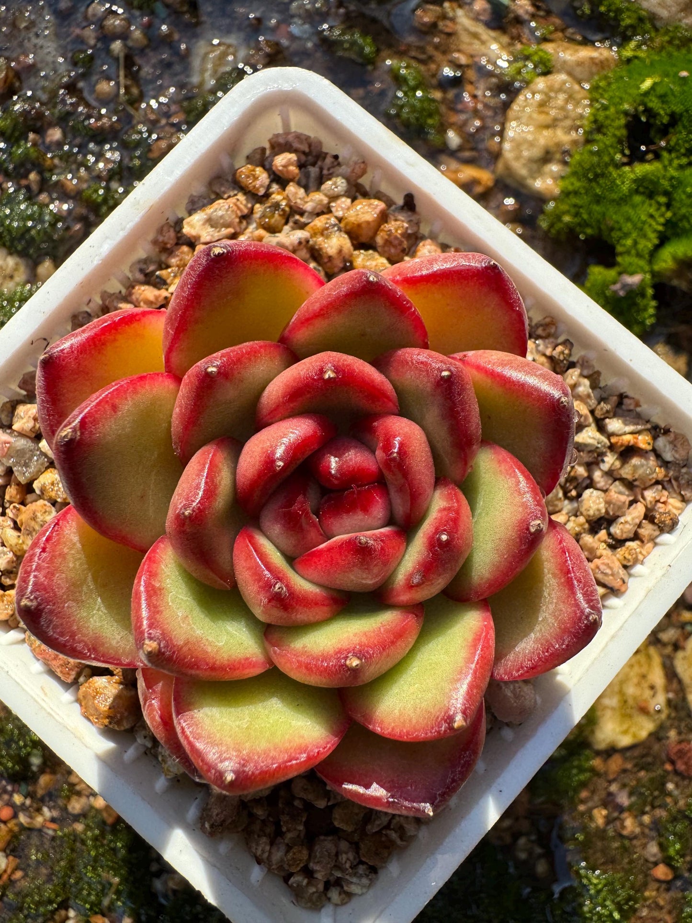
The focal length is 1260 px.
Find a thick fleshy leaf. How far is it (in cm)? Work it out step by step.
Position in the image: (122, 459)
Endpoints: (116, 540), (129, 378)
Span in pixels = sqrt((129 - 116)^2 + (540 - 378)^2) = 163 px
Actual span: about 1.8 cm
Distance from the camera = focal length * actual span / span in pixels = 1260 * 1.8 / 163 = 13.9 cm
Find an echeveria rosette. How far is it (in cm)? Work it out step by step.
Position in the image: (312, 518)
Endpoints: (100, 319), (510, 679)
Span in pixels = sqrt((510 - 100)^2 + (679 - 319)^2) = 546 px
Actual span: about 5.9 cm
Distance from the camera = focal length * actual span / span in pixels = 1260 * 5.9 / 546 = 13.6 cm
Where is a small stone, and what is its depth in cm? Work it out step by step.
Position in the image: (631, 702)
Endpoints: (605, 748), (658, 652)
Span in pixels = sqrt((658 - 605)^2 + (748 - 652)^2) = 110 px
Actual span: about 1.8 cm
Distance from the camera = focal length * actual span / span in pixels = 1260 * 1.8 / 110 = 20.6 cm
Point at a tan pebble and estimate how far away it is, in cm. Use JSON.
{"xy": [217, 221], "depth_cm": 17.4}
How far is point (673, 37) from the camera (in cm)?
20.9
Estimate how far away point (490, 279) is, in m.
0.14
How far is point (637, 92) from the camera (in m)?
0.20
